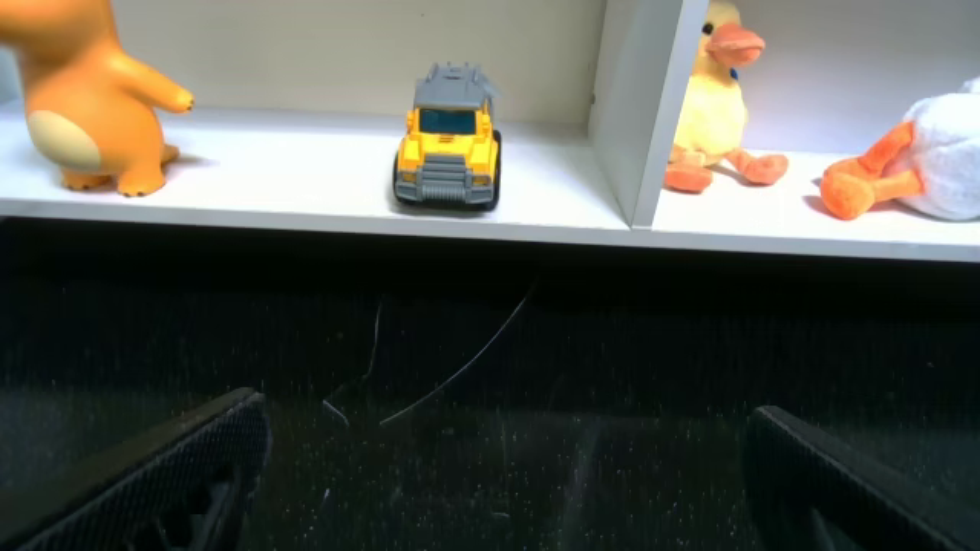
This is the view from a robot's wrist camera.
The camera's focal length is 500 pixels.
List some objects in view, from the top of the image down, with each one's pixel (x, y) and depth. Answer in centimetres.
orange dinosaur figure: [91, 104], 27.1 cm
yellow duck plush: [712, 121], 33.8 cm
yellow toy truck: [449, 155], 26.8 cm
white plush toy: [930, 163], 30.0 cm

